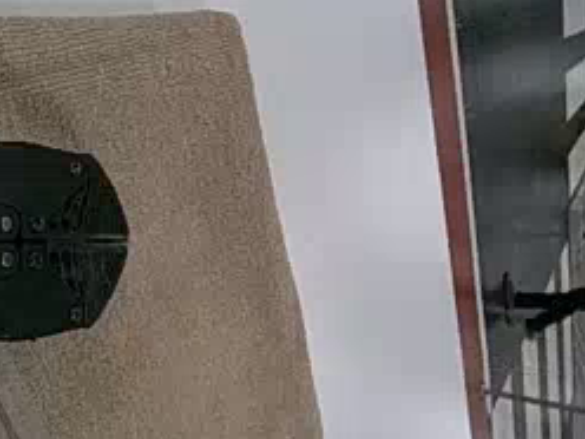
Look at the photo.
I'm wondering how far the point at (444, 24) is from the point at (251, 237).
1) 299 cm
2) 195 cm
=> 1
Give an estimate of the distance between the point at (546, 336) and the point at (350, 411).
1) 1088 cm
2) 547 cm
=> 2
the camera and the point at (494, 260) less than 200 cm apart?
1) Yes
2) No
=> 2
